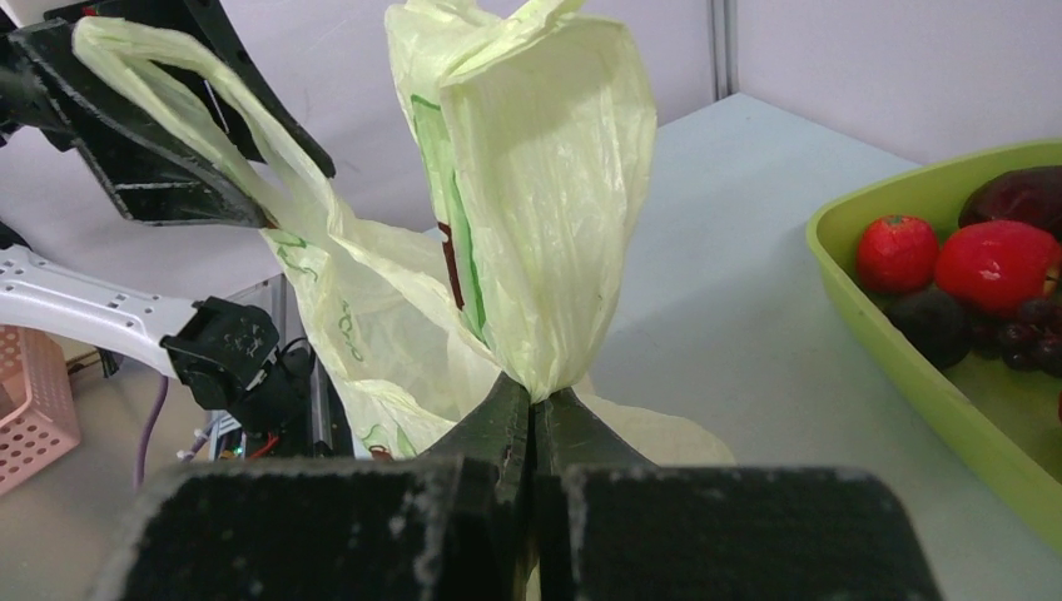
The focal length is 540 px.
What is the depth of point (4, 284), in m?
0.47
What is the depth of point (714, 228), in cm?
63.2
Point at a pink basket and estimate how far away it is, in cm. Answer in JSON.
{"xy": [38, 416], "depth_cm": 60.0}
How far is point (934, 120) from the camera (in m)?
0.58
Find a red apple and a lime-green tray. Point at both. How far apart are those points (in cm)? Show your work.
Red apple: at (1001, 256), depth ≈ 40.9 cm
Lime-green tray: at (1001, 401), depth ≈ 39.2 cm
Gap across the image ≈ 10.9 cm
Depth gap = 40.9 - 39.2 = 1.7 cm
Distance = √(gap across the image² + depth gap²) = √(10.9² + 1.7²) = 11.0 cm
